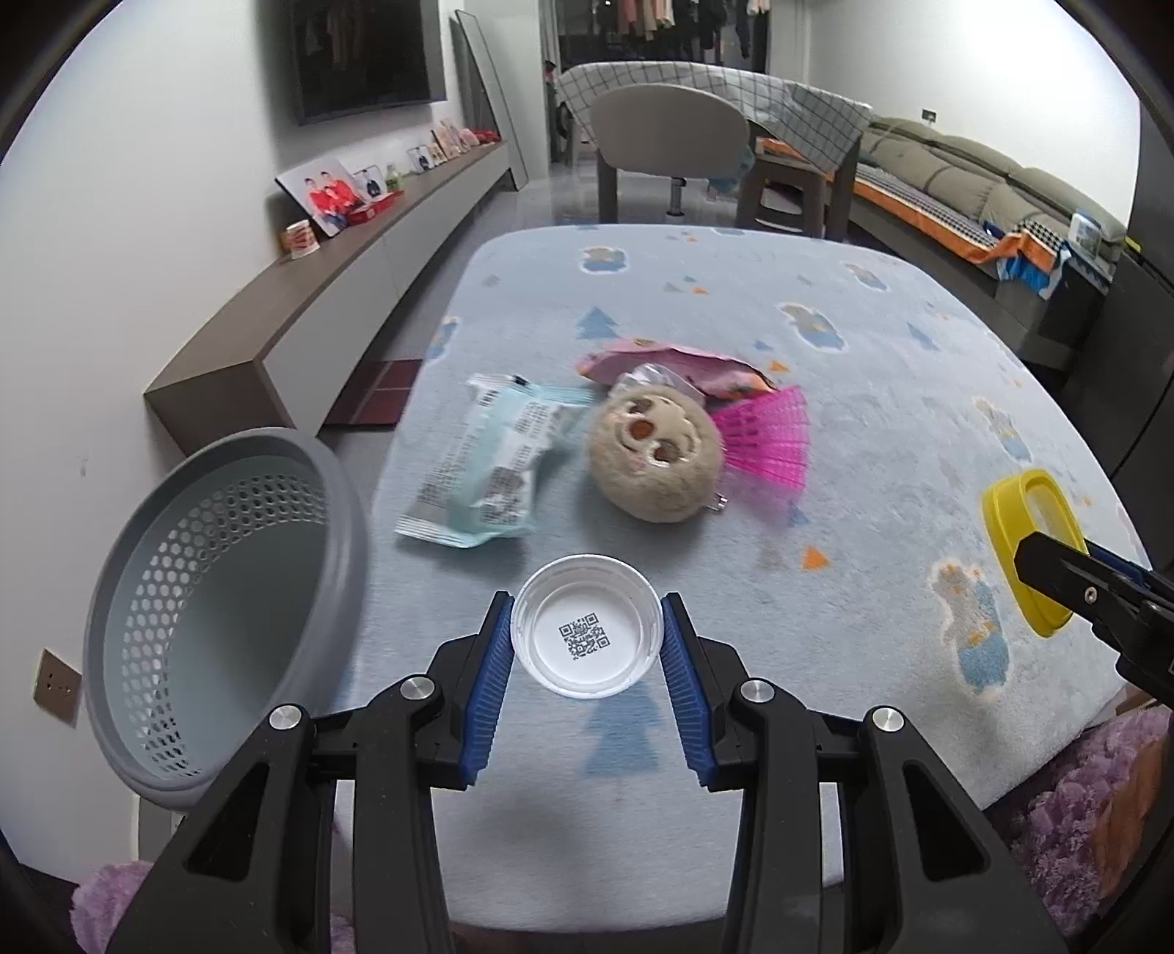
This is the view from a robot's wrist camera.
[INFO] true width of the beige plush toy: 6.6 centimetres
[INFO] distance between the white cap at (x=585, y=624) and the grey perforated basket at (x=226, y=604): 38.1 centimetres
